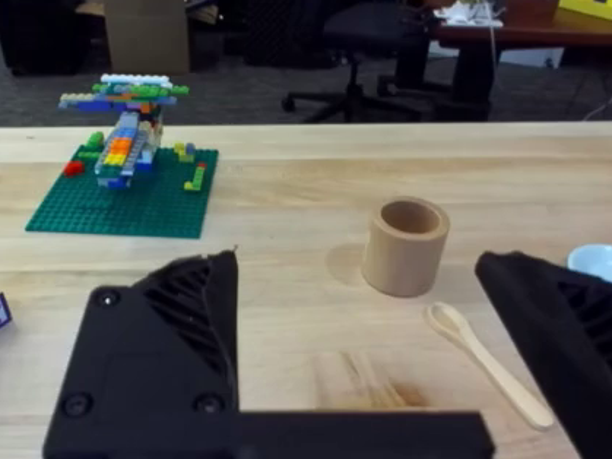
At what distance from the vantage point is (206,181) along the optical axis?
0.538 meters

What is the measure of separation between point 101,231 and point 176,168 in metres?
0.123

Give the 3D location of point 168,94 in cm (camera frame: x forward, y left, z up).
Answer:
(49.5, 13.1, 12.9)

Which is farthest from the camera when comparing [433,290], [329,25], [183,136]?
[329,25]

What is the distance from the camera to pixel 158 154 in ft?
1.885

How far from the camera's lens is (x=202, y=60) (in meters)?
3.261

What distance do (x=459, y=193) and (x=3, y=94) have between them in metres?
2.846

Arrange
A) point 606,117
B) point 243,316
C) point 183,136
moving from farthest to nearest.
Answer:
point 606,117
point 183,136
point 243,316

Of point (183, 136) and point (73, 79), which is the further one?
point (73, 79)

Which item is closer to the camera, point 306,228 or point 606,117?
point 306,228

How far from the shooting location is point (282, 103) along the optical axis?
9.043 ft

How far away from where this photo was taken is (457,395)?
1.177 ft

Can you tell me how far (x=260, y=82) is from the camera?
302.6 cm

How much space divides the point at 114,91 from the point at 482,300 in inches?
14.39

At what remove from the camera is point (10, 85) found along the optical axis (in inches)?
108.86

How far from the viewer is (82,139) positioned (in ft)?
1.969

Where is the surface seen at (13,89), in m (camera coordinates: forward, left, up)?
(2.715, 1.585, 0.760)

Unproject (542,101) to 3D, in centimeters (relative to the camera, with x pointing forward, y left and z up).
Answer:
(286.8, -118.7, 65.0)

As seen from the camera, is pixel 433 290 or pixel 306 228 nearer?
pixel 433 290

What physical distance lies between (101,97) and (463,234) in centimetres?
35.9

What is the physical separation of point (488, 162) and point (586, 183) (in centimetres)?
9.5

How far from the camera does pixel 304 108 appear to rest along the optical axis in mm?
2767

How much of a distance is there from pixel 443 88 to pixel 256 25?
1101 mm
